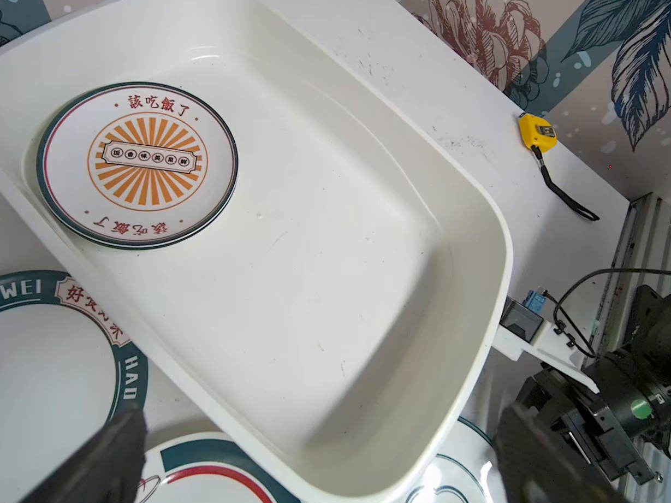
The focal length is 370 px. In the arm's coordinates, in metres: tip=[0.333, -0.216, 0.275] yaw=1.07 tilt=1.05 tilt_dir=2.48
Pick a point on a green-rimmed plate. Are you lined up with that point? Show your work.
Green-rimmed plate: at (4, 376)
Spot straight below the gripper: (248, 441)
Error right in the picture ≈ -0.180 m
Error up in the picture ≈ 0.042 m
Picture right, in the arm's axes = (cos(yaw), sin(yaw)) = (cos(1.07), sin(1.07)) = (0.480, 0.877)
Picture up, in the arm's axes = (-sin(yaw), cos(yaw)) = (-0.877, 0.480)
Move = error right × picture right + error up × picture up = -0.180 × (0.480, 0.877) + 0.042 × (-0.877, 0.480) = (-0.123, -0.138) m
Goal = tip + move = (0.333, -0.216) + (-0.123, -0.138) = (0.210, -0.354) m
Distance to move = √((-0.123)² + (-0.138)²) = 0.185 m
Lined up (within 0.02 m)? 0.185 ≥ 0.02, so no
